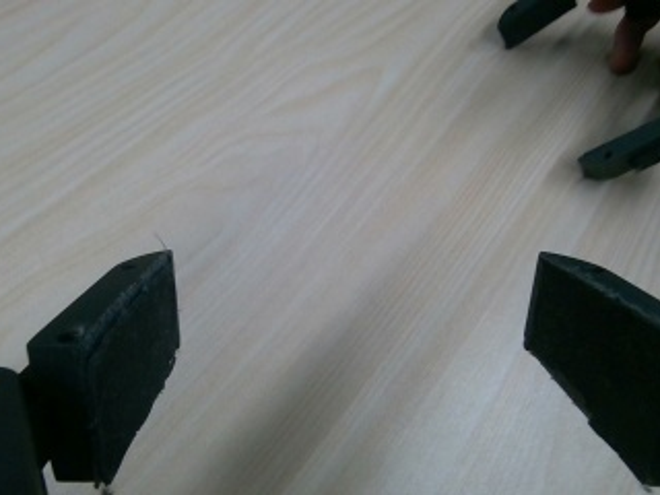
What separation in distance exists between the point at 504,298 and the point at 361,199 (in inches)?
2.93

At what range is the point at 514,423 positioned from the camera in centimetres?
16.8

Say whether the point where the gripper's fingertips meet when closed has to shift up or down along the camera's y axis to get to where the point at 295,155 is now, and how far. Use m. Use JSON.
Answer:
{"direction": "up", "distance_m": 0.051}

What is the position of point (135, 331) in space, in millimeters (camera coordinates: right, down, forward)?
(-34, 14, 76)

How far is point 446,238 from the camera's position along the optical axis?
201mm

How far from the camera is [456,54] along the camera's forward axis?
259 millimetres

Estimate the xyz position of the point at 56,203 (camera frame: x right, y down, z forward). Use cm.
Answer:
(-11.5, -1.9, 18.2)

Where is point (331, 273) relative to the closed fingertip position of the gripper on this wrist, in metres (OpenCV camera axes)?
(-0.005, 0.003, 0.072)

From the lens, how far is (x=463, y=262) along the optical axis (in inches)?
7.73

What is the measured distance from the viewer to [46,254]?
0.17 m

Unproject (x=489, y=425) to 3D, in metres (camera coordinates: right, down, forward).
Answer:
(0.059, 0.066, 0.166)

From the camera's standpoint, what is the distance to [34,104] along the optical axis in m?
0.20

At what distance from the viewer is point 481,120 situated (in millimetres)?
238

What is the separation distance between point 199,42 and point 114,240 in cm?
12.3

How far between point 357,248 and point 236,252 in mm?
51

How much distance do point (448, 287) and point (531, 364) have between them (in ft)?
0.14

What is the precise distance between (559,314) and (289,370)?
0.10 meters

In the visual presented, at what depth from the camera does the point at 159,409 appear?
153mm

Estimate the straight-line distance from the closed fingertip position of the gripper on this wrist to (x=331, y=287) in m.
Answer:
0.07

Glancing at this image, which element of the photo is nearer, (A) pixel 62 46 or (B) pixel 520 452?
(B) pixel 520 452

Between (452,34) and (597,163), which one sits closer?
(597,163)

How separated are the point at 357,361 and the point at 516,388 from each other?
6.2 centimetres

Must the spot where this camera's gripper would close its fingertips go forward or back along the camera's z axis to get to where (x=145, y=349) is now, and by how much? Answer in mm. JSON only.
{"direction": "back", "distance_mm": 34}

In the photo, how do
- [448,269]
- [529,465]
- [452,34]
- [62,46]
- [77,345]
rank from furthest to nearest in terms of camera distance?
[452,34], [62,46], [448,269], [529,465], [77,345]

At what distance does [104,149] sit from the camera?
0.647 ft

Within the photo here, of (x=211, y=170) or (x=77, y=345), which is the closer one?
(x=77, y=345)

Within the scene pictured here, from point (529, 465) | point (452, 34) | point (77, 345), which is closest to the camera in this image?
point (77, 345)
